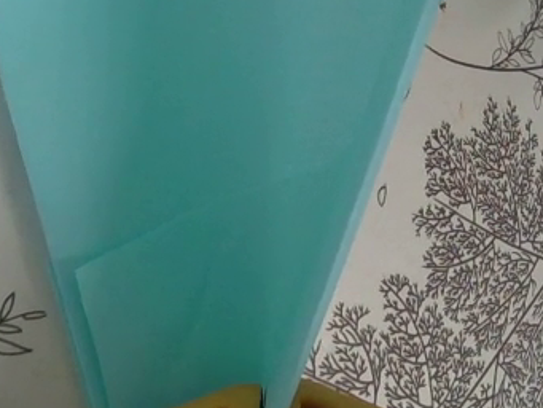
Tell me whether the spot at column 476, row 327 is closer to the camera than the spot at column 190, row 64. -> no
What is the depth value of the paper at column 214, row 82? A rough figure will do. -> ~9 cm
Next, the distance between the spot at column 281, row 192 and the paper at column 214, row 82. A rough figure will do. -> ~2 cm
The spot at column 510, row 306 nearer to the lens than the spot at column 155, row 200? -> no
